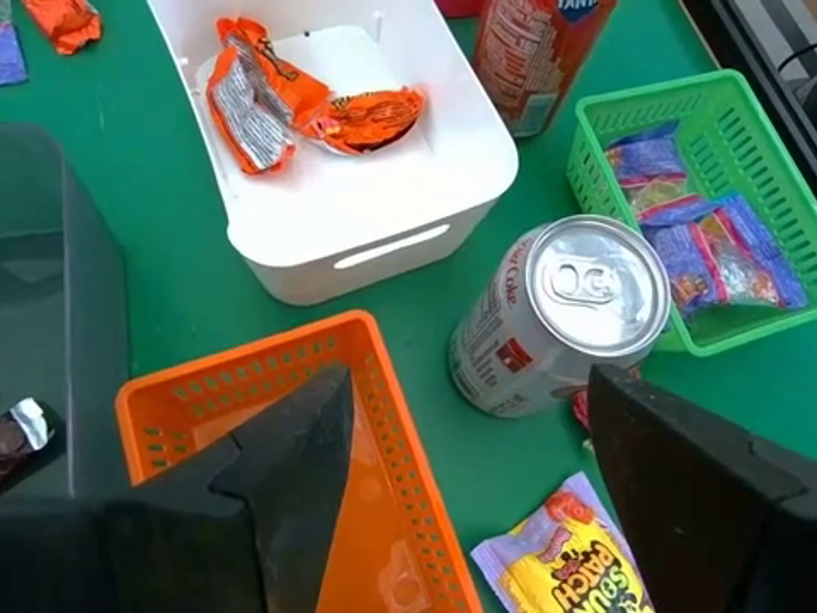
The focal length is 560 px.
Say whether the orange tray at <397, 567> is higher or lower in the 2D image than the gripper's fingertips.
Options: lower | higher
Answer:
lower
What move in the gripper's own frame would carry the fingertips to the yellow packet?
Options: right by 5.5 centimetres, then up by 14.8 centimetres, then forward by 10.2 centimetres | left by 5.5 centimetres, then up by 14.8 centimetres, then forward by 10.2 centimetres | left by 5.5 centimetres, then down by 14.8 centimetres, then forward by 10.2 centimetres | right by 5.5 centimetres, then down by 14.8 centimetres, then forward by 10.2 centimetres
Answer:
right by 5.5 centimetres, then down by 14.8 centimetres, then forward by 10.2 centimetres
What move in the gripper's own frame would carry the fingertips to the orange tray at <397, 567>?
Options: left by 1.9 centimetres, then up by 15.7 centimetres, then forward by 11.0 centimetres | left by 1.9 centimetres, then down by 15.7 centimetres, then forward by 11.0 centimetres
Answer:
left by 1.9 centimetres, then down by 15.7 centimetres, then forward by 11.0 centimetres
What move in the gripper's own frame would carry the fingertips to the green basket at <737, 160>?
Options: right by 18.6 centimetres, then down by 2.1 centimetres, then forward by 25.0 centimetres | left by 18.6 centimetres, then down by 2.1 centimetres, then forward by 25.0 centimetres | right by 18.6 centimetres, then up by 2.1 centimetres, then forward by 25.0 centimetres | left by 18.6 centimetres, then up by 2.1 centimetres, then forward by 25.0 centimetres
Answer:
right by 18.6 centimetres, then up by 2.1 centimetres, then forward by 25.0 centimetres
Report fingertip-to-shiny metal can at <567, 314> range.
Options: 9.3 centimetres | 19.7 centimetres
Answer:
9.3 centimetres
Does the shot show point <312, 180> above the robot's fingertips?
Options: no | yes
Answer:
yes
